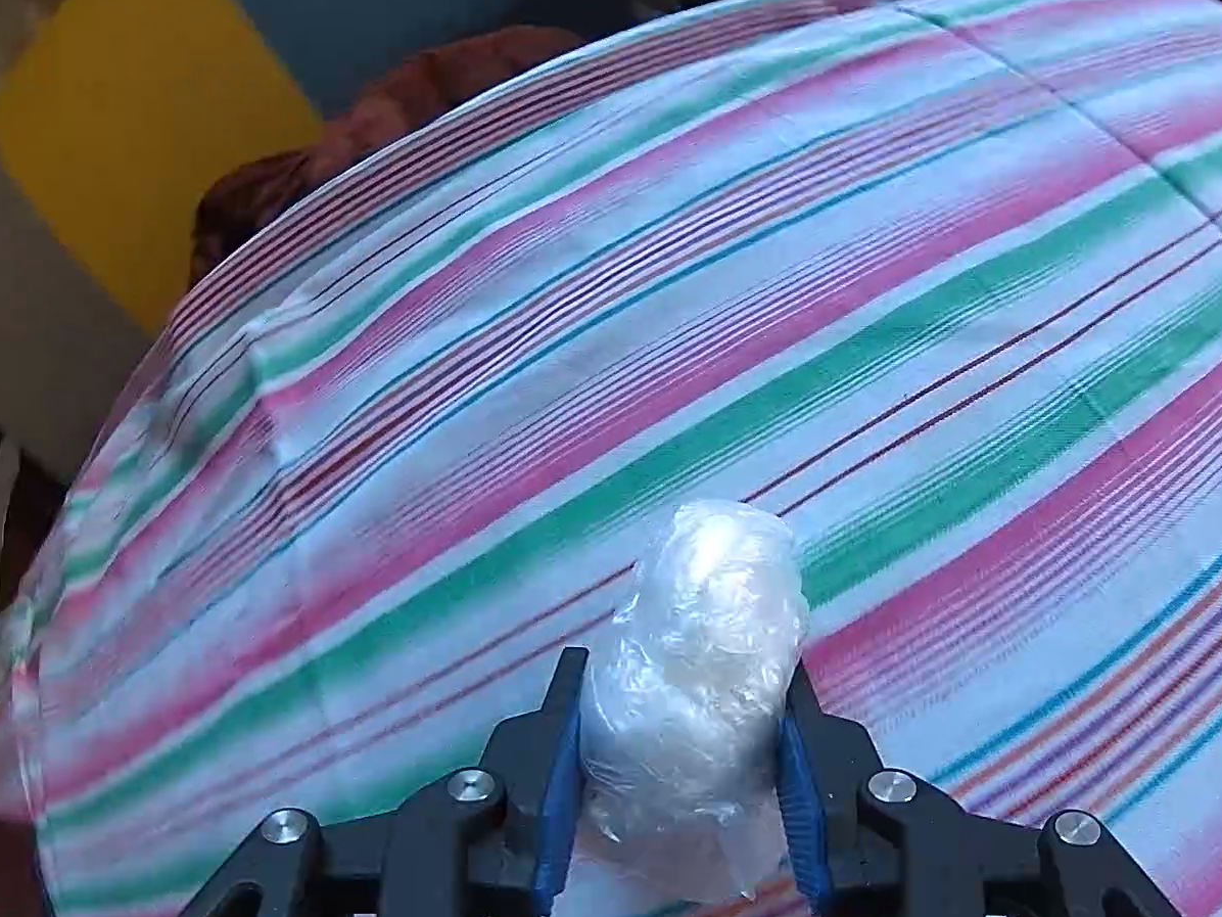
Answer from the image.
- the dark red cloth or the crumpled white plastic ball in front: The crumpled white plastic ball
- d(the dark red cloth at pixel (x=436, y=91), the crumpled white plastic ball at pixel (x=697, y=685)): 50.3 cm
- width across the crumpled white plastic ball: 3.3 cm
